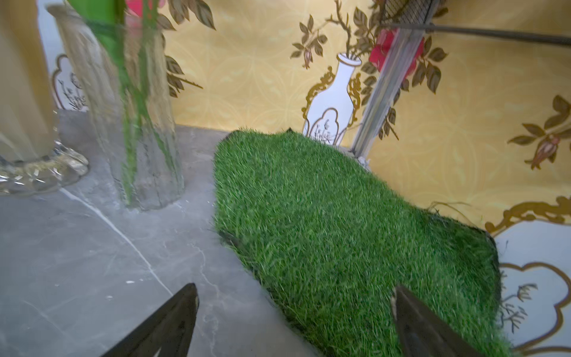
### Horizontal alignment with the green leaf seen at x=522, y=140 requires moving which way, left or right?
right

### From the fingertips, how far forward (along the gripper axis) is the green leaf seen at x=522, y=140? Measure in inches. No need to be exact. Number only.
8

